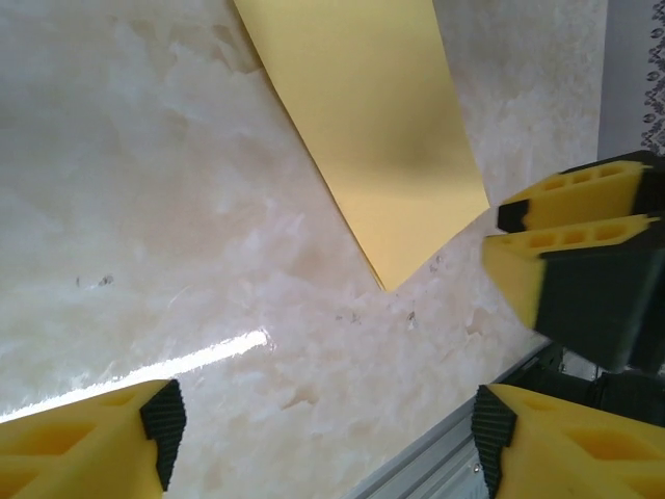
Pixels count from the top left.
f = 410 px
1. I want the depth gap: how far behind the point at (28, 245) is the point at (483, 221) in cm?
roughly 23.0 centimeters
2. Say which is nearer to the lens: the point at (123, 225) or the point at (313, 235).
the point at (123, 225)
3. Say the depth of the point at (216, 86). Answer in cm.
roughly 18.7 centimeters
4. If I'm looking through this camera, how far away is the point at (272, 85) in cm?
roughly 20.7 centimeters
